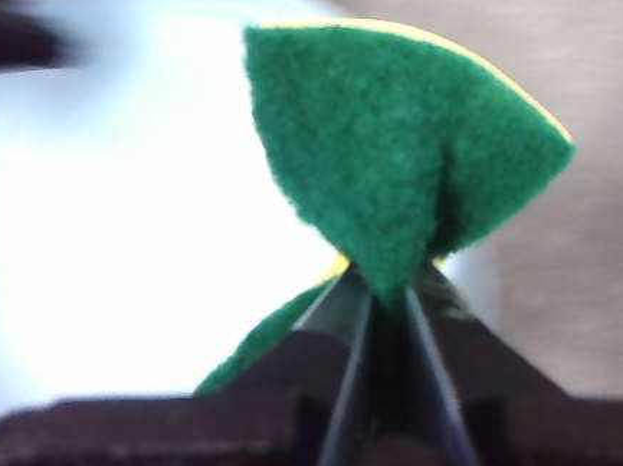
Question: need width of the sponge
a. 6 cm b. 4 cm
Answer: a

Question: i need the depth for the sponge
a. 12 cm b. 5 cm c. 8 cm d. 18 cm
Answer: a

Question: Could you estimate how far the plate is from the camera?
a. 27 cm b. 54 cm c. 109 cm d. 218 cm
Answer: a

